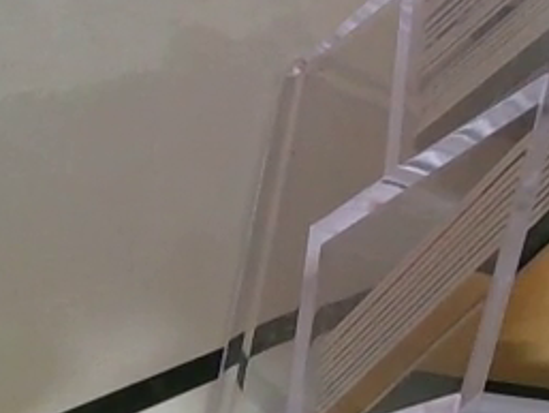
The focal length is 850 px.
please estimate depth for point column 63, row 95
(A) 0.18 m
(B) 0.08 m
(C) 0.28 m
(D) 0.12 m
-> (D) 0.12 m
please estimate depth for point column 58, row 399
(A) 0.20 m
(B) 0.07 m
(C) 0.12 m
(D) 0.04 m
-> (C) 0.12 m
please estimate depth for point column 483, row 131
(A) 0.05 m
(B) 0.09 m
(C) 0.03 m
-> (B) 0.09 m
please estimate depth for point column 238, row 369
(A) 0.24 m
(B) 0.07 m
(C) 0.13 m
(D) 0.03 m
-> (C) 0.13 m
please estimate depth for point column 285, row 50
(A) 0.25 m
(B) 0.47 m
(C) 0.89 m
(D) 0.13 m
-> (D) 0.13 m
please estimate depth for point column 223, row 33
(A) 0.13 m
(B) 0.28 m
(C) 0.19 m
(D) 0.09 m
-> (A) 0.13 m
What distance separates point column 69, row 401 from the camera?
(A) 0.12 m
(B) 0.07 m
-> (A) 0.12 m
